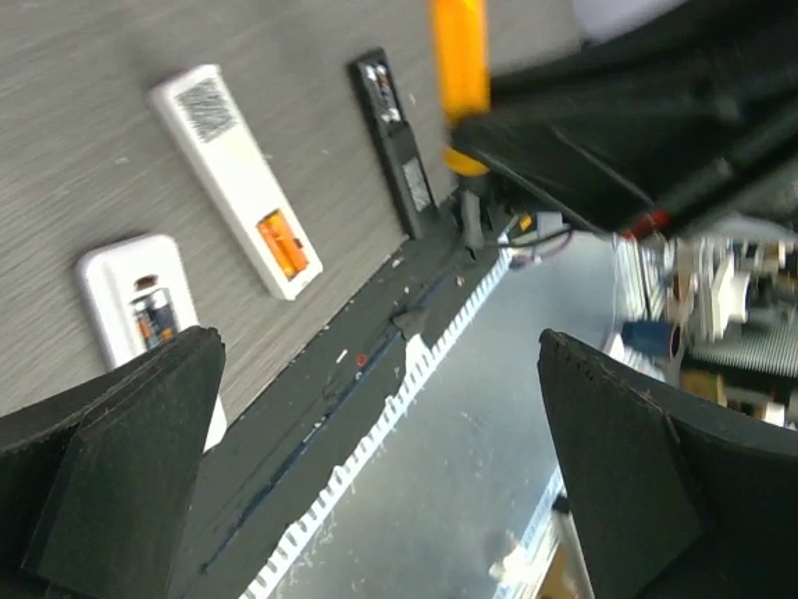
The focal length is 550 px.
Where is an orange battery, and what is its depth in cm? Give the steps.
Position in the image: (282, 241)
Opposite edges: (267, 216), (300, 273)
Size in pixels = √((300 - 267)² + (273 - 216)²) = 66 px
Actual size ≈ 4.4 cm
Depth = focal length × actual size / size in pixels = 550 × 4.4 / 66 = 36.7 cm
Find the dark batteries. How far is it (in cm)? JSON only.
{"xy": [153, 317], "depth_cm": 28.8}
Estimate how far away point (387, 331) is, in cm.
46.2
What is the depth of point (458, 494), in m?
0.573
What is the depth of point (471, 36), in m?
0.170
